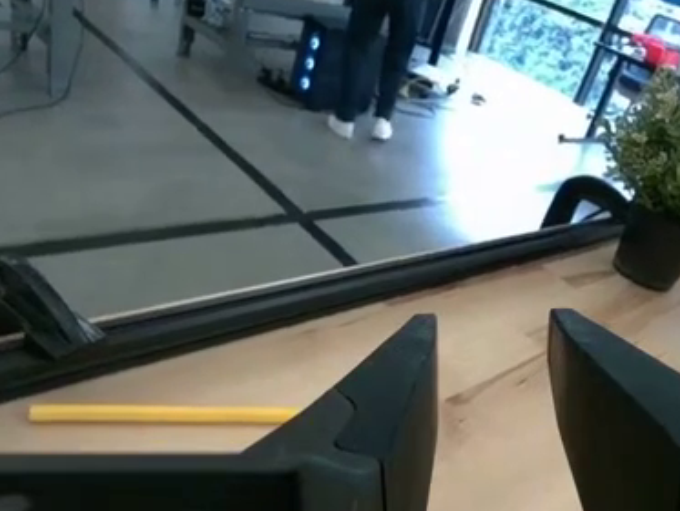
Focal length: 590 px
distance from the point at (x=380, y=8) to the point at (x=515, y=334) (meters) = 2.761
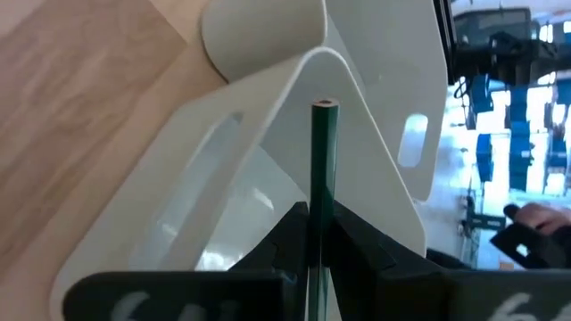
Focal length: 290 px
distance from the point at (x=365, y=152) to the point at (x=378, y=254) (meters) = 0.092
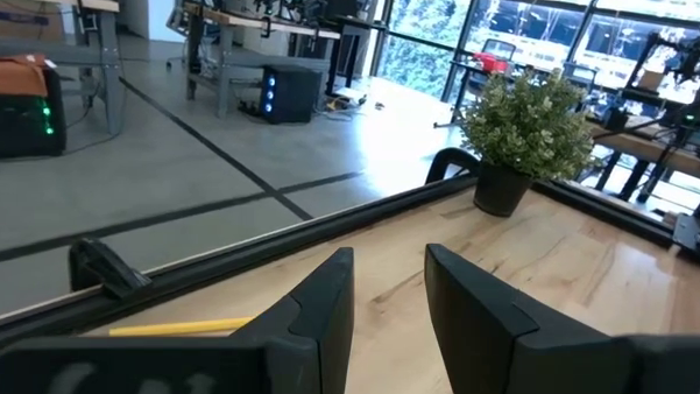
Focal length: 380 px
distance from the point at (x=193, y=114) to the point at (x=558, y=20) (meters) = 3.555
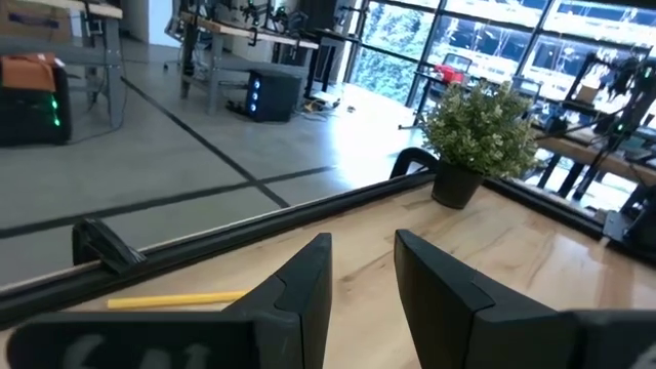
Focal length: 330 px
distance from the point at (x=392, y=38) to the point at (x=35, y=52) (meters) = 3.723
